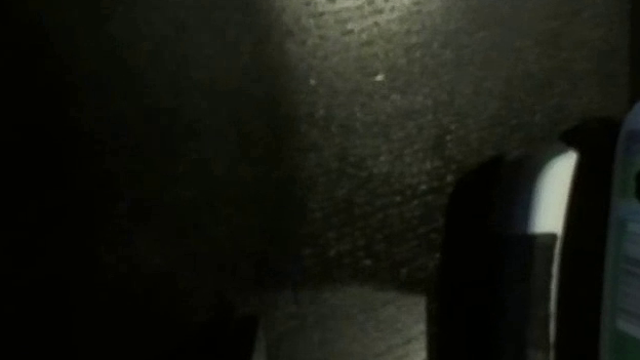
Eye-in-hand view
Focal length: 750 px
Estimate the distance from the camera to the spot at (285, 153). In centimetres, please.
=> 16.0
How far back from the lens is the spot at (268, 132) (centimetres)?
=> 15.9
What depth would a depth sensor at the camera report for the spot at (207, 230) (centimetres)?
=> 15.4
